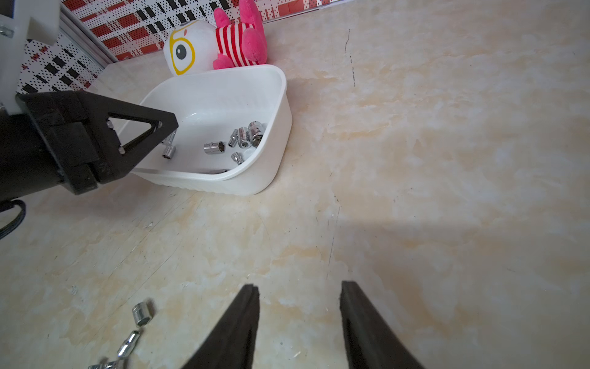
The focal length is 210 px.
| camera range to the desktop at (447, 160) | 21.9 centimeters |
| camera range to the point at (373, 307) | 7.6 centimeters |
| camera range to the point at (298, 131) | 29.6 centimeters |
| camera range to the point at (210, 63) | 36.8 centimeters |
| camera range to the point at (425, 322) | 16.3 centimeters |
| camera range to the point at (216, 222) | 26.1 centimeters |
